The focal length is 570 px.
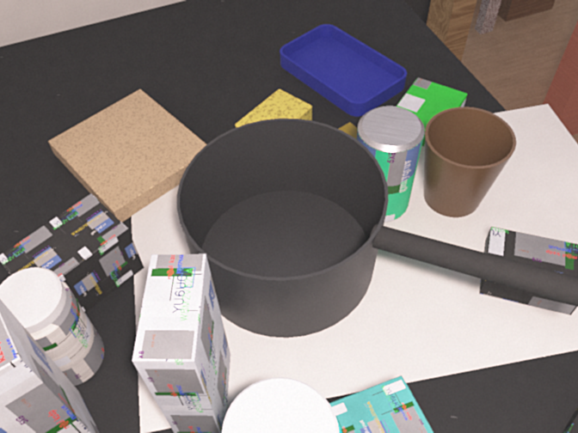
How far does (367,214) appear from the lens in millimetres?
620

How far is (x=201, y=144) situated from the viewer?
71.3cm

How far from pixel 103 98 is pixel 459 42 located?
4.637ft

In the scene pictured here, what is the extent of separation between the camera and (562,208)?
66.7 centimetres

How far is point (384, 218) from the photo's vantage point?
1.705 feet

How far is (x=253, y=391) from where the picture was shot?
1.291ft

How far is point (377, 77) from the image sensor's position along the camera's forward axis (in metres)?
0.814

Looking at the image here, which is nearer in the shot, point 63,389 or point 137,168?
point 63,389

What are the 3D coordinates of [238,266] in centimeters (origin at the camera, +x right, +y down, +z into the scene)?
(-5.5, 5.5, 62.3)

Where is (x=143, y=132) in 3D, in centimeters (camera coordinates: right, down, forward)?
(-18.9, -10.9, 72.9)

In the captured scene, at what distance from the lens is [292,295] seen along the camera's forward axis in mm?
506

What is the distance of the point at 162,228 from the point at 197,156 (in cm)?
12.9

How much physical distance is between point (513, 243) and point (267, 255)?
0.256 m

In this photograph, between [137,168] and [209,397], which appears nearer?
[209,397]

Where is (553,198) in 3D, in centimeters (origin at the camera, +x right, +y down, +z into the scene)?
(30.2, -2.0, 67.6)

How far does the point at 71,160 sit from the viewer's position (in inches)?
27.66

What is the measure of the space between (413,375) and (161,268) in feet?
0.897

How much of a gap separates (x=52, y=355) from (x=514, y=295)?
17.49 inches

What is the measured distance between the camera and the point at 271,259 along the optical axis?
629mm

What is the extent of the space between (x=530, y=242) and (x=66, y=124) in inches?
23.81
